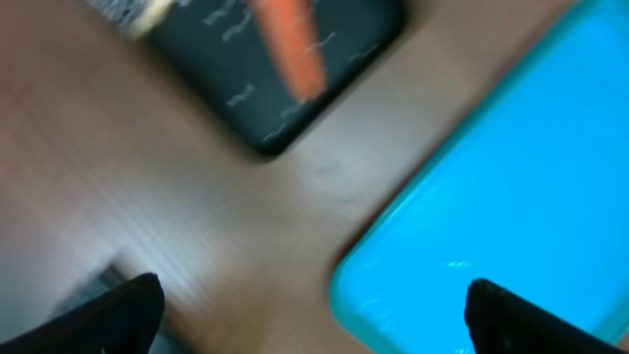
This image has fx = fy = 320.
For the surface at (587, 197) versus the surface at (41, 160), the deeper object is the surface at (587, 197).
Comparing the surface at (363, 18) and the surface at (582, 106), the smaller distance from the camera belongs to the surface at (363, 18).
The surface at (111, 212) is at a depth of 27 cm.
